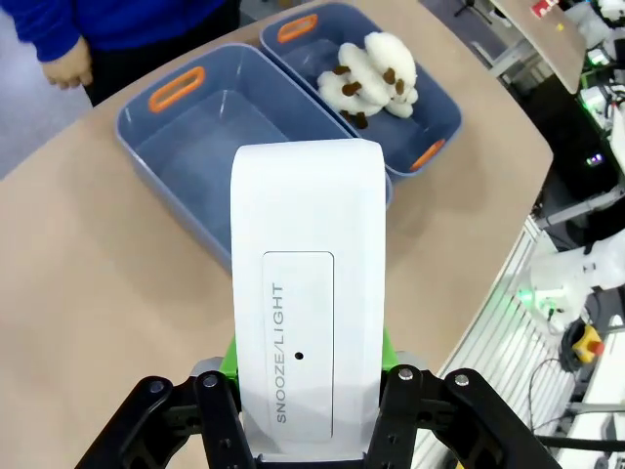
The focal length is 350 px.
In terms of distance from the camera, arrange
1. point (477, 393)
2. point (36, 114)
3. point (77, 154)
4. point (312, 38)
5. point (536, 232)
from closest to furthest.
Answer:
point (477, 393)
point (77, 154)
point (312, 38)
point (536, 232)
point (36, 114)

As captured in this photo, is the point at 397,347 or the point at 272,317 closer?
the point at 272,317

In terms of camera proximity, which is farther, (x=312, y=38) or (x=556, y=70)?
(x=556, y=70)

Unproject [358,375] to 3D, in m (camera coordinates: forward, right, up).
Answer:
(0.103, 0.014, -0.042)

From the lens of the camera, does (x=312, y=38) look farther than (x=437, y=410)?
Yes

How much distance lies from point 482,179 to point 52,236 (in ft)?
2.231

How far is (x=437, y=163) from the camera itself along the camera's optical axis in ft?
1.842

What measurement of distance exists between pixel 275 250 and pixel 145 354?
33.0cm

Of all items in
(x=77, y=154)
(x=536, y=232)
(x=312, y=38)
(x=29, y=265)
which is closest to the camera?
(x=29, y=265)

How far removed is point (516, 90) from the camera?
2104 mm

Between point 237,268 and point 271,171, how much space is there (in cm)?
3.0

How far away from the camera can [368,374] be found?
0.104m

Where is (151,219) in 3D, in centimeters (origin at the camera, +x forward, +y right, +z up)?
(39.1, -19.0, 2.4)

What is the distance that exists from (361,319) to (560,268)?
81.5cm

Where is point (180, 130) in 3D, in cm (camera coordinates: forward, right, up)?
(42.2, -17.1, 14.1)

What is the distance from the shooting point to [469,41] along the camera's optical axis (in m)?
2.233

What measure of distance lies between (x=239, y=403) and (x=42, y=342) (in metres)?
0.355

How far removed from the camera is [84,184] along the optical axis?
14.66 inches

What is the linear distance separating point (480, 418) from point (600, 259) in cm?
75.2

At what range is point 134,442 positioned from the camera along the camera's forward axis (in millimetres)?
78

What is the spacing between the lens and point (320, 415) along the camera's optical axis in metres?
0.104

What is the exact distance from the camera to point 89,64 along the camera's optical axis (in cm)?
46.9

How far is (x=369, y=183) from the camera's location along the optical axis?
9.9 cm
